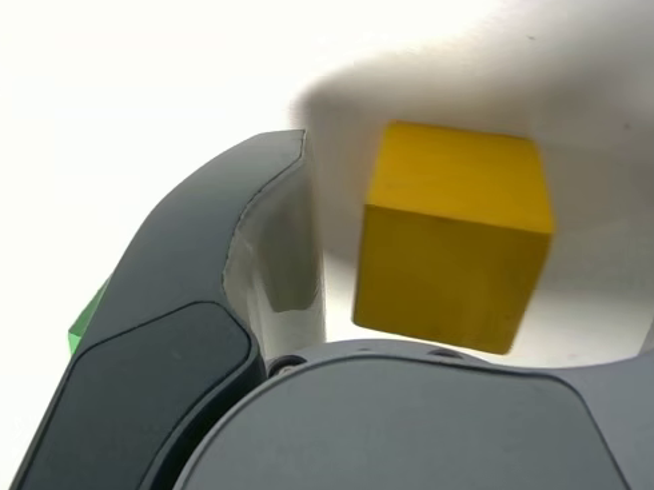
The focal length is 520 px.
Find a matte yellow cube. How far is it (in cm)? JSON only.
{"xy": [458, 208], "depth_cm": 11.3}
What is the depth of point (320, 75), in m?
0.142
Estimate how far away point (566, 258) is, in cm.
15.7
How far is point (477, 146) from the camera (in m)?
0.134
